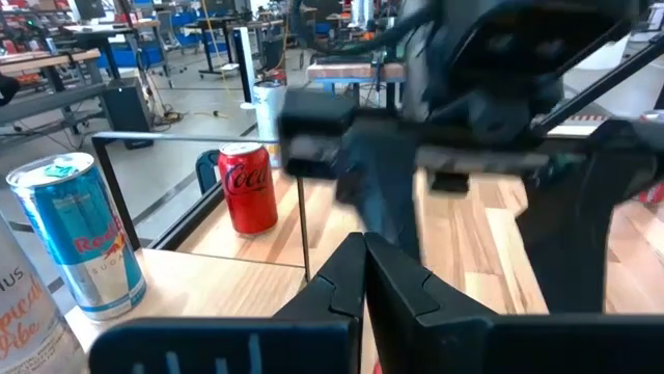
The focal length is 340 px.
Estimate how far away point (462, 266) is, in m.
0.392
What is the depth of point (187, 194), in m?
2.423
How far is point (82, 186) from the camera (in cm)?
24.4
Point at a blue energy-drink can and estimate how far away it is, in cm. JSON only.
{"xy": [58, 186], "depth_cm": 23.3}
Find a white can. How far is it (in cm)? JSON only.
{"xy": [39, 347], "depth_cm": 21.5}
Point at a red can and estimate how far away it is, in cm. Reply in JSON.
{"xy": [245, 170], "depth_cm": 41.6}
